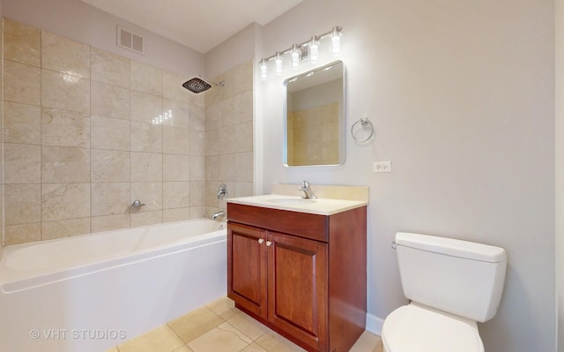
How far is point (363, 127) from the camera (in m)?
1.58
